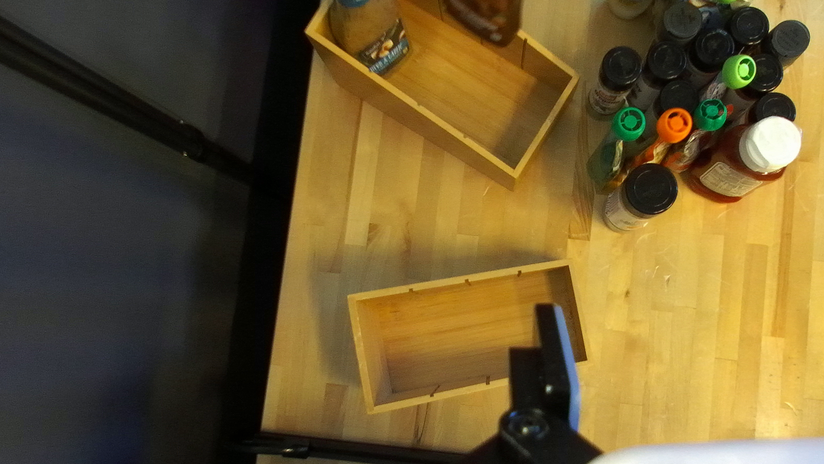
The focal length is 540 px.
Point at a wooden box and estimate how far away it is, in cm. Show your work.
Pixel: (438, 329)
Endpoints: (357, 354), (578, 316)
Size in the image = √((578 − 357)² + (354 − 316)²) = 224 px
Actual size ≈ 26.2 cm
Distance from the camera = focal length × actual size ÷ size in the image = 540 × 26.2 ÷ 224 = 63.2 cm
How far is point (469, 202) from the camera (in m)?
0.690
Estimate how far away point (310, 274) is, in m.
0.685
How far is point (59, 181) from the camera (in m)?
0.533
